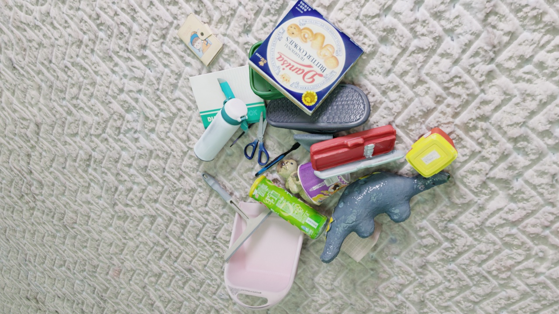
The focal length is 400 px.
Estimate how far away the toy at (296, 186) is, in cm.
106.3
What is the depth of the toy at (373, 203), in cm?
95.1
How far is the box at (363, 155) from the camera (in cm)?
89.8
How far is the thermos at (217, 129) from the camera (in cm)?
105.4
